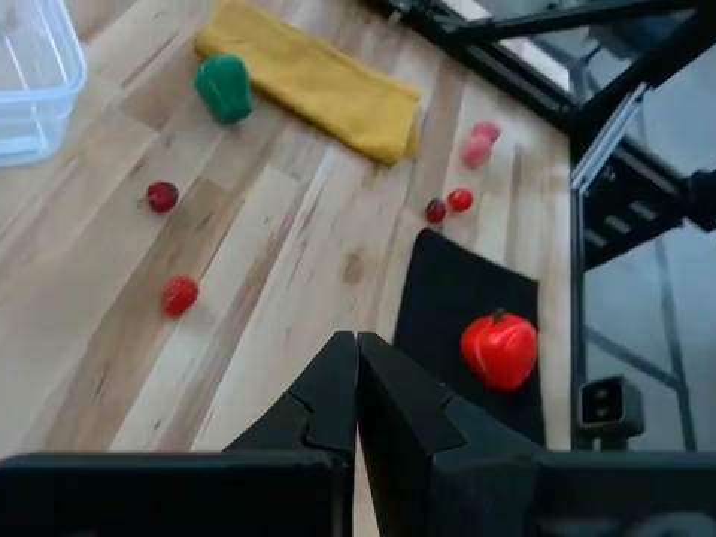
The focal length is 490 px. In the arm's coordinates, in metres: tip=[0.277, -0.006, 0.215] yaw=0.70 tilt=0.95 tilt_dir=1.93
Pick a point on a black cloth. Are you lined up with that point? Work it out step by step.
Black cloth: pixel (460, 285)
Spot straight below the gripper: (174, 479)
Gap right in the picture ≈ 0.232 m
Gap up in the picture ≈ 0.180 m
Picture right, in the arm's axes = (cos(yaw), sin(yaw)) = (cos(0.70), sin(0.70)) = (0.765, 0.644)
Picture up, in the arm's axes = (-sin(yaw), cos(yaw)) = (-0.644, 0.765)
Move = gap right × picture right + gap up × picture up = 0.232 × (0.765, 0.644) + 0.180 × (-0.644, 0.765) = (0.062, 0.287) m
Target = tip + move = (0.277, -0.006) + (0.062, 0.287) = (0.339, 0.281) m
Distance to move = √(0.062² + 0.287²) = 0.294 m
Lined up (within 0.02 m)? 0.294 ≥ 0.02, so no
